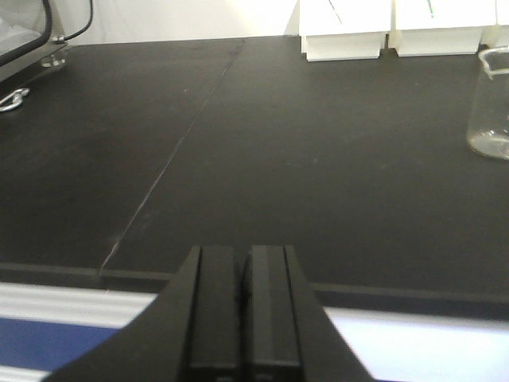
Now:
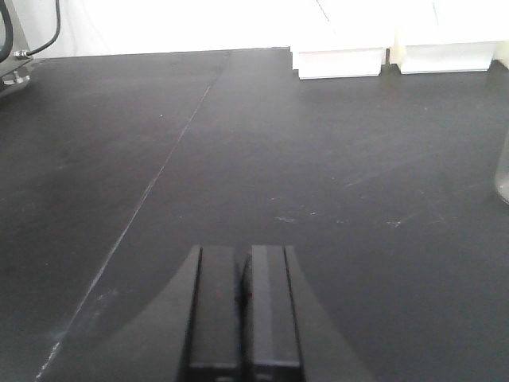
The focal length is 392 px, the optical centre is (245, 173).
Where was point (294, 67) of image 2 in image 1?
[303, 51]
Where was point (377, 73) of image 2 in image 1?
[377, 56]
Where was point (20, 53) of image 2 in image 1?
[58, 38]
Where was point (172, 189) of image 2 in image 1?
[197, 144]
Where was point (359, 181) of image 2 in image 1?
[354, 137]
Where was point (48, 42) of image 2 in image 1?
[82, 29]
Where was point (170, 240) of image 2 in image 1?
[199, 179]
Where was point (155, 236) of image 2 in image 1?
[186, 176]
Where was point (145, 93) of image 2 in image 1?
[169, 73]
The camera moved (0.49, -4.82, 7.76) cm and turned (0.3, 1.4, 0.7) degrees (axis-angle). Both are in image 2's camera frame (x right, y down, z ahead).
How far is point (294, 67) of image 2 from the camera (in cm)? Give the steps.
In image 1: (303, 51)
Lens distortion: small
With the camera's turn undone = (303, 51) rotated by (-0.3, -1.4, -0.7) degrees = (292, 53)
Shift in y = 53 - 67 = -14 px
Pixels from centre = 53 - 173 = -120 px
Depth = (focal length × move down - pixels from centre × move ahead) / shift = (392 × (-4.82) - (-120) × 7.76) / (-14) = (-1889.44 - (-931.2)) / (-14) = -958.24 / (-14) = 68.4 cm
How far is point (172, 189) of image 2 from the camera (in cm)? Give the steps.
In image 1: (197, 144)
Lens distortion: small
With the camera's turn undone = (197, 144) rotated by (-0.3, -1.4, -0.7) degrees = (187, 147)
Shift in y = 147 - 189 = -42 px
Pixels from centre = 147 - 173 = -26 px
Depth = (focal length × move down - pixels from centre × move ahead) / shift = (392 × (-4.82) - (-26) × 7.76) / (-42) = (-1889.44 - (-201.76)) / (-42) = -1687.68 / (-42) = 40.2 cm
